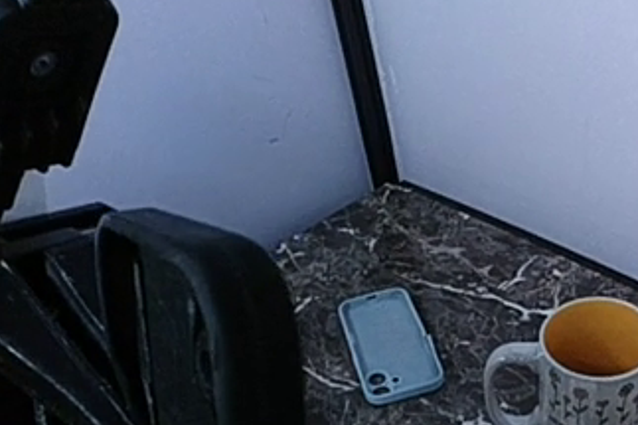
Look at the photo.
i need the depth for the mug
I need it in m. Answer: 0.500m
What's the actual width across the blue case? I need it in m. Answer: 0.078m
